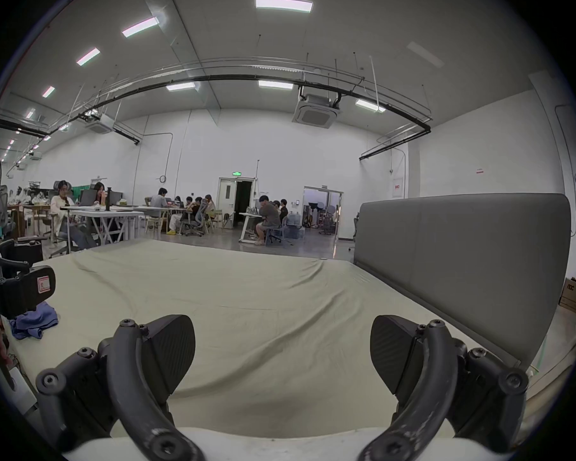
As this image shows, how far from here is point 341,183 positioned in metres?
7.42

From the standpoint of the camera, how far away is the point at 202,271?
854mm

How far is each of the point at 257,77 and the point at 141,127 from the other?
7353mm

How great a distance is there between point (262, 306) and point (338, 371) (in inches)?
13.91

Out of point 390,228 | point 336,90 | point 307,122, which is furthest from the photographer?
point 307,122

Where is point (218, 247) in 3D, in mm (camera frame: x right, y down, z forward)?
(-1483, 369, 3691)

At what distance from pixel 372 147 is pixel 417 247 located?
846.5 centimetres

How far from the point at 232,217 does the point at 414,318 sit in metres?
7.12

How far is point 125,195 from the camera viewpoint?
20.255 feet

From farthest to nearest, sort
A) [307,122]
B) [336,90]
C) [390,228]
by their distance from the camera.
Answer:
[307,122] → [336,90] → [390,228]

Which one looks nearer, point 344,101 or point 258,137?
point 344,101

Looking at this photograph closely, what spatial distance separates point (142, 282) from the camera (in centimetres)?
57.3

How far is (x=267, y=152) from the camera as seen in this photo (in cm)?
693.7

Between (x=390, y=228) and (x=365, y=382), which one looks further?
(x=390, y=228)

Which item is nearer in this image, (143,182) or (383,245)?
(383,245)

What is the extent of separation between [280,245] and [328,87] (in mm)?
4073

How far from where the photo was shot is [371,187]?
24.916ft

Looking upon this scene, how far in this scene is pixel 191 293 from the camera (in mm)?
600

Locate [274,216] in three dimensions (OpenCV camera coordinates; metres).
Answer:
(-0.338, -0.356, 4.460)

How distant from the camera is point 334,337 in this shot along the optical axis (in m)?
0.46

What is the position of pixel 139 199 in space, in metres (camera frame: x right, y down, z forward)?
(-6.741, -1.419, 6.322)

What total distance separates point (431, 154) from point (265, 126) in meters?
7.15

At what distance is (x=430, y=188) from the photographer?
584.4 cm
